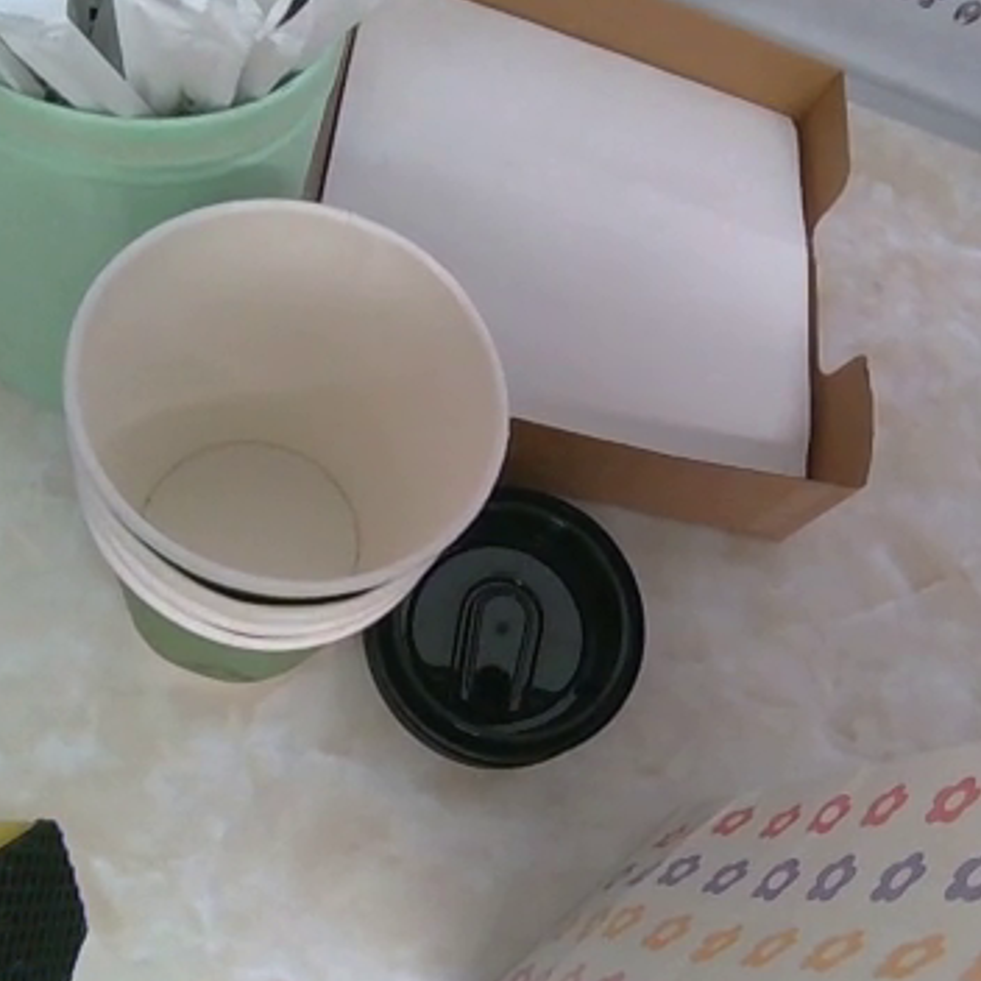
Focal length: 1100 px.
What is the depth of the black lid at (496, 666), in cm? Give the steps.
Actual span ≈ 8.9 cm
Edges: (426, 742), (611, 545)
Span in pixels = √((611 − 426)² + (742 − 545)²) = 270 px
Distance = focal length × actual span / span in pixels = 1100 × 8.9 / 270 = 36.3 cm
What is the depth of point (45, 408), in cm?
35.6
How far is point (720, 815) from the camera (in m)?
0.338
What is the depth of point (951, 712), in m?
0.451
